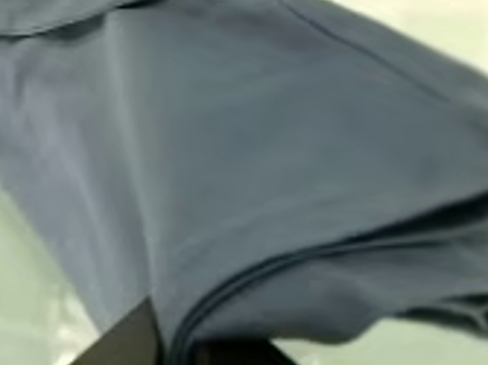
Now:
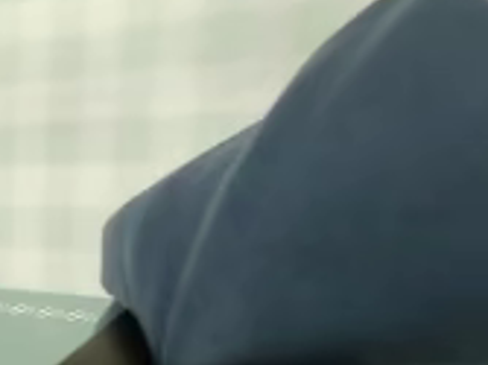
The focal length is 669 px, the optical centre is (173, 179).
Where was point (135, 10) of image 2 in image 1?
out of view
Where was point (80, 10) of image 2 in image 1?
out of view
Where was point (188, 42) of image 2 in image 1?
out of view
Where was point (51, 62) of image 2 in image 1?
out of view
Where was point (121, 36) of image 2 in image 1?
out of view
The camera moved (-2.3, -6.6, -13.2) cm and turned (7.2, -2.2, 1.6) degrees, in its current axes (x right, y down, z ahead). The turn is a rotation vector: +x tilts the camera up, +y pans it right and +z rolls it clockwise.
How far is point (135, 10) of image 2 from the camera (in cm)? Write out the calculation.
Match in image 1: out of view, so can't triangulate
Depth ≈ 58.8 cm
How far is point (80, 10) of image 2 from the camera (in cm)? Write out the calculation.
Match in image 1: out of view, so can't triangulate
Depth ≈ 61.8 cm
